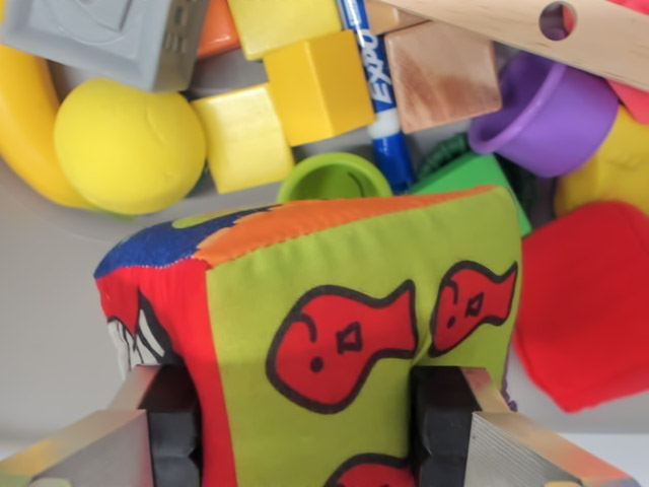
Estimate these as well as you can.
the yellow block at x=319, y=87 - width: 0.042m.
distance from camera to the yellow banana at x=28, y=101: 0.227m.
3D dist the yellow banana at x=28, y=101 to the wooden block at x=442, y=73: 0.183m.
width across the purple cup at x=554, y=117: 0.046m.
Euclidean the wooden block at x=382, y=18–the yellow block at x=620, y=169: 0.126m.
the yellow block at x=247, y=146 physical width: 0.036m.
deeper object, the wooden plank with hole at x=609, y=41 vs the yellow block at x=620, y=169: The yellow block.
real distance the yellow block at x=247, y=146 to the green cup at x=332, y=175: 0.043m.
